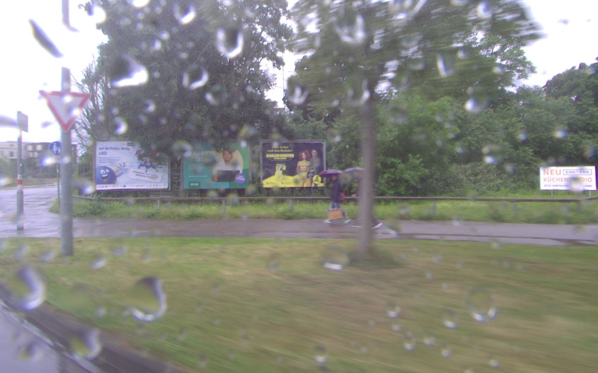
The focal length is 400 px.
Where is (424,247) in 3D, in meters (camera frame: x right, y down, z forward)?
(2.69, 1.26, 8.50)

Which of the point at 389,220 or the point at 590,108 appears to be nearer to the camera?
the point at 389,220

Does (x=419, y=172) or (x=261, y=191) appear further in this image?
(x=261, y=191)

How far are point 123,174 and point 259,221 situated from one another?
1126cm

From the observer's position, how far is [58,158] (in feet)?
58.0

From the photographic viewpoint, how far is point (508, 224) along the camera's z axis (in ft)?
40.1

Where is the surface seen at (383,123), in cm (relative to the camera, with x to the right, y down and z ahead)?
(501, -360, 2341)

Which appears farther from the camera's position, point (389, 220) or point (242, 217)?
point (242, 217)

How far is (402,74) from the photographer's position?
5.77 m

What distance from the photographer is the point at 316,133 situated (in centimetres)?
2539

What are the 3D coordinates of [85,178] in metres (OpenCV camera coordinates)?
(-11.24, -0.40, 21.55)

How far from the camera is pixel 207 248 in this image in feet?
29.1

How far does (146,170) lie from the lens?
21691 mm

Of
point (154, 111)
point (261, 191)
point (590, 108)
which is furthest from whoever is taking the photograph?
point (590, 108)

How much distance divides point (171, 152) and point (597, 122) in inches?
1439

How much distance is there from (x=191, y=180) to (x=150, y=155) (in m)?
2.51

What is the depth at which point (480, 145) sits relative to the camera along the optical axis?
27.7 meters

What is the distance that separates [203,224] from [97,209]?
531 cm

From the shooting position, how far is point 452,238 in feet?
32.2

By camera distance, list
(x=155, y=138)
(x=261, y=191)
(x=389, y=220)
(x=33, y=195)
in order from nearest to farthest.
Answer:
(x=33, y=195) → (x=389, y=220) → (x=155, y=138) → (x=261, y=191)

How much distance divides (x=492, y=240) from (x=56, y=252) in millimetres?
9512

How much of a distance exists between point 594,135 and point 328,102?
3864 centimetres

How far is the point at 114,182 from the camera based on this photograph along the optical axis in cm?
2141
